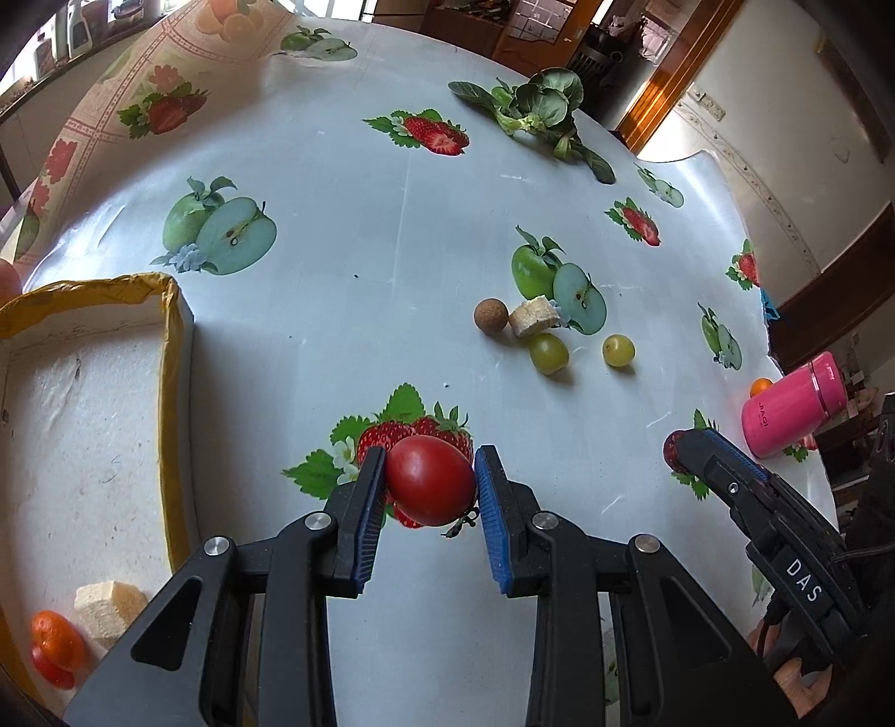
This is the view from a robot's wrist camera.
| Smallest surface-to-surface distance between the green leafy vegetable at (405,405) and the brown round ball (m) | 0.05 m |
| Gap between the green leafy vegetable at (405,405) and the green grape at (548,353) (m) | 0.08 m |
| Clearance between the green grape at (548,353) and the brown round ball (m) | 0.02 m |
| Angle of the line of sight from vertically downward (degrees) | 27 deg |
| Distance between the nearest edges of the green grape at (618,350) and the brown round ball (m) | 0.09 m |
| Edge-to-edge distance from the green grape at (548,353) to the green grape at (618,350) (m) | 0.05 m |
